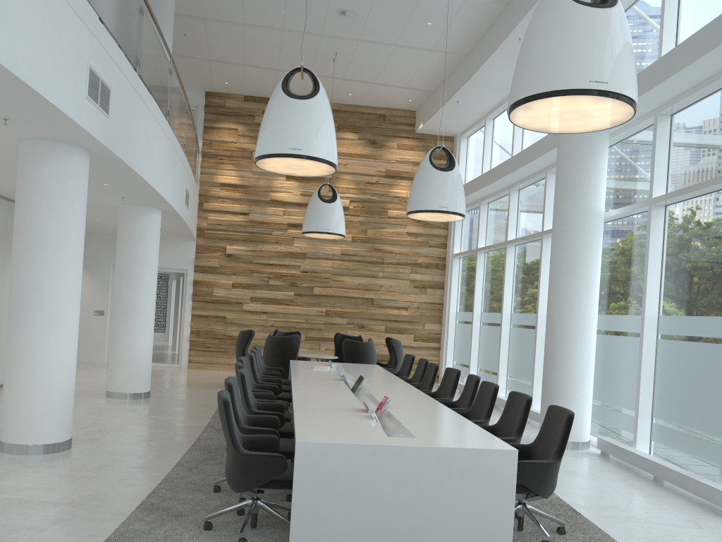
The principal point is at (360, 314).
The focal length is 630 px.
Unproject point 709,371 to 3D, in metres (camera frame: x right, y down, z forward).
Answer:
(3.62, 0.59, 6.49)

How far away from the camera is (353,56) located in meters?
12.4

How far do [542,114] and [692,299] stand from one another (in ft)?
11.8

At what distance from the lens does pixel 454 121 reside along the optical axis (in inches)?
567

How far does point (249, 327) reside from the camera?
15.2 meters

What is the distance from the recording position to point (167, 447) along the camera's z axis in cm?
681

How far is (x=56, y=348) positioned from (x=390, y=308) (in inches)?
394

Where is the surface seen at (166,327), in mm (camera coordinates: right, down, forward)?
(-4711, 309, 15165)

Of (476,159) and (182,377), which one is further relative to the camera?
(476,159)

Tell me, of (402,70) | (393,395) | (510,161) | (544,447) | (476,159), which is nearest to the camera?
(544,447)

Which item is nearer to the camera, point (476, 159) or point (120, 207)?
point (120, 207)

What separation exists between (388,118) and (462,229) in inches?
129

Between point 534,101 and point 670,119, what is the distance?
168 inches

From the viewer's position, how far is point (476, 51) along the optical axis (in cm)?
1155

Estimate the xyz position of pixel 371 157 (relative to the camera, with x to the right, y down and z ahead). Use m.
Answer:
(0.25, -3.85, 15.38)

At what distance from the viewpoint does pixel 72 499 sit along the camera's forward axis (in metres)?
4.88

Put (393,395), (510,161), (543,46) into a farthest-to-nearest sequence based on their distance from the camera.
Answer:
(510,161) → (393,395) → (543,46)

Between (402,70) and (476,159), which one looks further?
(476,159)

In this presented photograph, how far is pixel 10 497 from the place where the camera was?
15.9ft

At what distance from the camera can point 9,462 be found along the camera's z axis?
19.1 ft

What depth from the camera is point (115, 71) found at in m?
6.42

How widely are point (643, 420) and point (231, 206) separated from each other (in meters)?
10.7

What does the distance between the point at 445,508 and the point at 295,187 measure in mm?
12117
